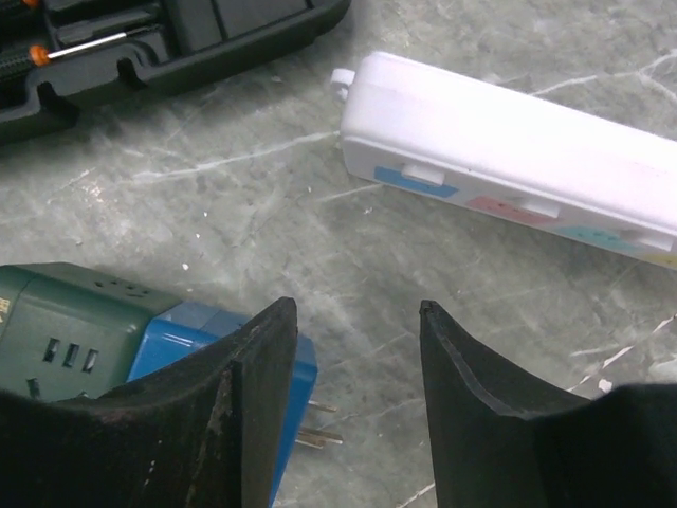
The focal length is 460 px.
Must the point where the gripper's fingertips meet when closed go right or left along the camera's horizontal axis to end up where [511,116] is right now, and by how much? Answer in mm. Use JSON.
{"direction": "right", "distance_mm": 48}

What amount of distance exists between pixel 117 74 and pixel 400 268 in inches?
5.72

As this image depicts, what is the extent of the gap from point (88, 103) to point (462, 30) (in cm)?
17.5

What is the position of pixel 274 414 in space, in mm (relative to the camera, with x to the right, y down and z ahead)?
(-16, 40, 117)

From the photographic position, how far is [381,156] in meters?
0.150

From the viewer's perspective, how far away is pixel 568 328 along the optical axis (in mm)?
214

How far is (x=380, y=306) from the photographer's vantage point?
0.713 feet

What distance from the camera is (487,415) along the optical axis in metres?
0.059

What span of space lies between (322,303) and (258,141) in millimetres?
83

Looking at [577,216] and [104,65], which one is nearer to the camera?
[577,216]

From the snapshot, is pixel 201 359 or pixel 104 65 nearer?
pixel 201 359

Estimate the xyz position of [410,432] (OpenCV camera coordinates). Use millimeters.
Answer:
(35, 84, 215)

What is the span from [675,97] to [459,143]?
0.159 metres

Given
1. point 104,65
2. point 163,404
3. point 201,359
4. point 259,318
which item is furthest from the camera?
point 104,65

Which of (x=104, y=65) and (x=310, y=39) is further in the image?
(x=310, y=39)

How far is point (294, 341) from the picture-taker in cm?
14.3

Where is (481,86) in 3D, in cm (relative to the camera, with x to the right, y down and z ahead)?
(4.5, -5.3, 14.0)

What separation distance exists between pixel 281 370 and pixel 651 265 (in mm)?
193

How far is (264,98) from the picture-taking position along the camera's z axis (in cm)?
22.3

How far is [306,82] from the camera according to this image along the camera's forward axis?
8.77 inches

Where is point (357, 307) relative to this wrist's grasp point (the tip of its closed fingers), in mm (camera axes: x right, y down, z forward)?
(3, 7, 68)

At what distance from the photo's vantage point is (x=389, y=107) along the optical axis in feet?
0.463

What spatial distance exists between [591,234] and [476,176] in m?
0.066

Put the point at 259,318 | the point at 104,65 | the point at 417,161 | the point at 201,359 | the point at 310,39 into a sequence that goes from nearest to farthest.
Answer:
the point at 201,359
the point at 259,318
the point at 417,161
the point at 104,65
the point at 310,39

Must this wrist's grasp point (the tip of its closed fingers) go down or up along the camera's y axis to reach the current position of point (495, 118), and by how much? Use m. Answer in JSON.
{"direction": "up", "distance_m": 0.060}

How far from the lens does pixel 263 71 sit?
224 millimetres

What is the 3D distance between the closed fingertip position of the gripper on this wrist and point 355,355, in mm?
74
